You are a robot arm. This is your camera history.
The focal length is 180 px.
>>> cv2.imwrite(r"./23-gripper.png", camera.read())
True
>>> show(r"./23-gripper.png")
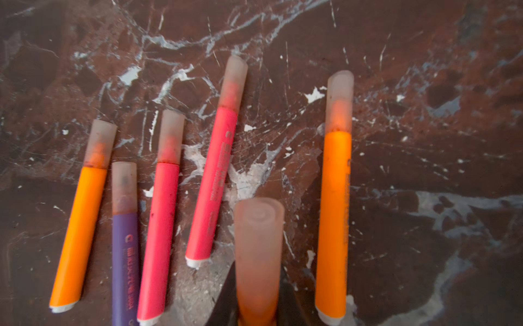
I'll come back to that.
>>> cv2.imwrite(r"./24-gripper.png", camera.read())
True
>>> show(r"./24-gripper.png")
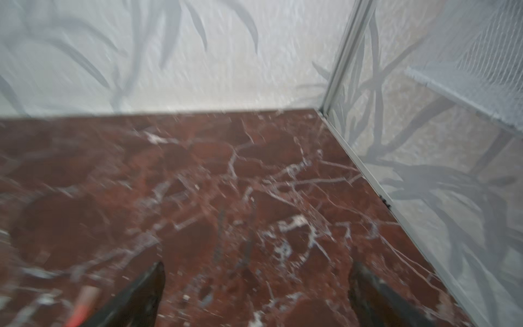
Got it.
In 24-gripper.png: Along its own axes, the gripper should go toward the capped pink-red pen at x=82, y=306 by 188mm to the left and 133mm down.
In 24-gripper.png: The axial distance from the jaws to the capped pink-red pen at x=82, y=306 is 55mm.
